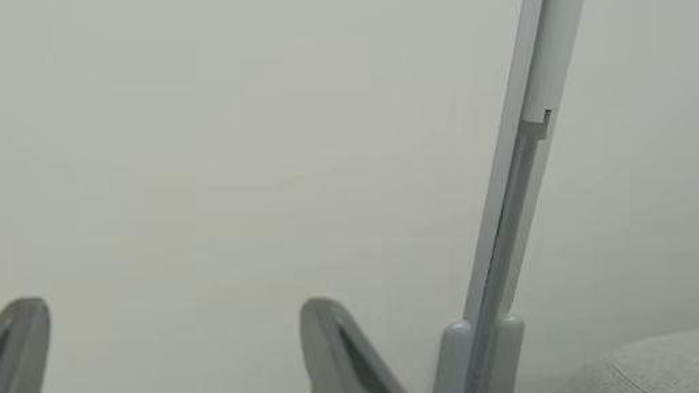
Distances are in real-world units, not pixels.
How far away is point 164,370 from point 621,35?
25.11 inches

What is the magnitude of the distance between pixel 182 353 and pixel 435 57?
41.5 centimetres

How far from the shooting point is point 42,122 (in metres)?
0.57

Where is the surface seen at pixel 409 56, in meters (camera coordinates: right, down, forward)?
(0.058, -0.143, 0.733)

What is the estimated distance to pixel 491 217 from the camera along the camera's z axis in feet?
2.78

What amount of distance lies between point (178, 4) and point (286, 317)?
357mm

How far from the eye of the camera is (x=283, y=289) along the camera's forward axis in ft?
2.43

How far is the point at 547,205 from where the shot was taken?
88.1cm

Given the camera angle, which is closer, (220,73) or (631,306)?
(220,73)

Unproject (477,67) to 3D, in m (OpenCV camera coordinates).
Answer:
(0.132, -0.137, 0.777)

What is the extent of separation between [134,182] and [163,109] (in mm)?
76

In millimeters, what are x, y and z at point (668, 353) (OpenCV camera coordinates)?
(266, 135, 618)

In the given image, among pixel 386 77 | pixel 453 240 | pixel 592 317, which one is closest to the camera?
pixel 386 77

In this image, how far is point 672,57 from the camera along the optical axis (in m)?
0.89

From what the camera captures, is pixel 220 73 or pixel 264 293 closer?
pixel 220 73

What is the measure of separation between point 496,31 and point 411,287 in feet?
0.97

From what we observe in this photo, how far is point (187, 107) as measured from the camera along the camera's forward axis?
24.90 inches

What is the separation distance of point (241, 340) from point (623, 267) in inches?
21.19

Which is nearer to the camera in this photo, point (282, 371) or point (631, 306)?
point (282, 371)

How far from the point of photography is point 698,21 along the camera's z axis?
0.89 meters

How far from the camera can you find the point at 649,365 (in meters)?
0.60

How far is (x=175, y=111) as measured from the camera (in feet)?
2.06

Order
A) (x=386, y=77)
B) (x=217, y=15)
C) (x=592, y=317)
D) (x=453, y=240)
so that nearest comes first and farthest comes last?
(x=217, y=15) → (x=386, y=77) → (x=453, y=240) → (x=592, y=317)
